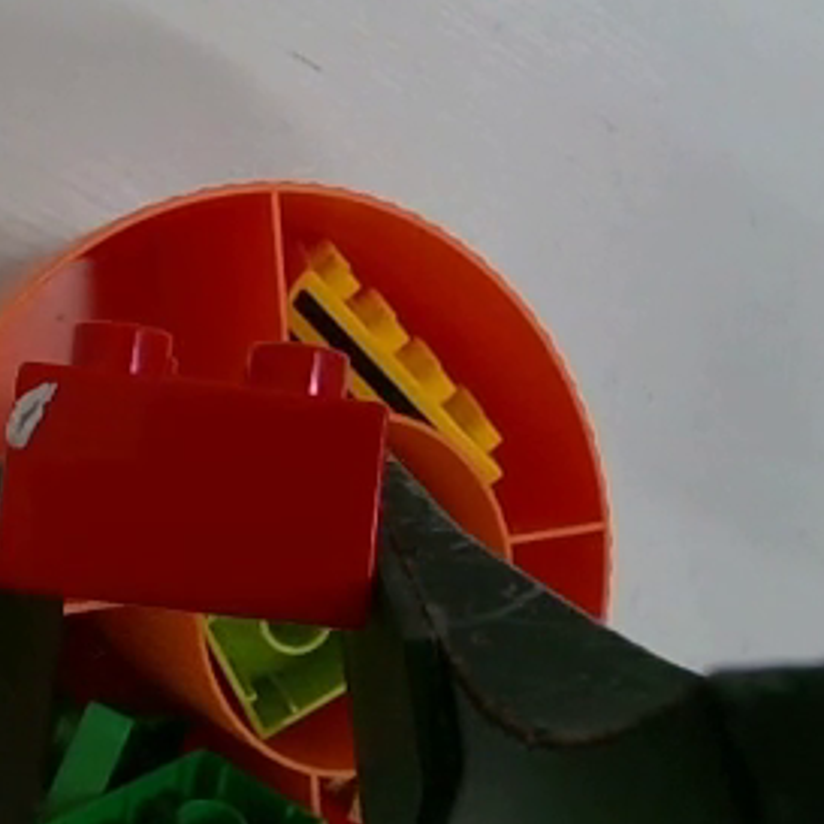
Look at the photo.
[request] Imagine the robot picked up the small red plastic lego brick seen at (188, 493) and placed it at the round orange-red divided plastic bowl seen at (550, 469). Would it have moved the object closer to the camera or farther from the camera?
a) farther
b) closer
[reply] a) farther
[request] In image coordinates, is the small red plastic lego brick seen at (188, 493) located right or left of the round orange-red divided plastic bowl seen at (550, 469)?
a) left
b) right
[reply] a) left
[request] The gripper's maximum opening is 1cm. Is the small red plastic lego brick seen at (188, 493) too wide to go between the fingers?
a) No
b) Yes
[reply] b) Yes
